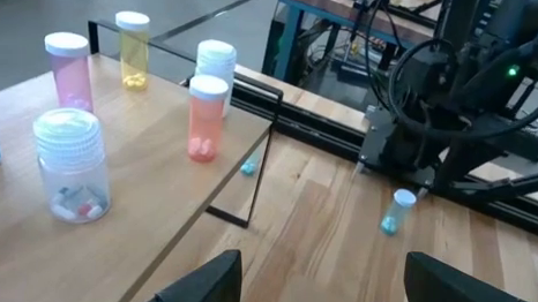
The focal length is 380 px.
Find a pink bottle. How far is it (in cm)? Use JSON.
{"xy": [67, 45], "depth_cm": 25.6}
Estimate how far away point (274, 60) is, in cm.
222.1
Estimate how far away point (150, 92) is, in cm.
34.7
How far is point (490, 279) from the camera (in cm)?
49.2
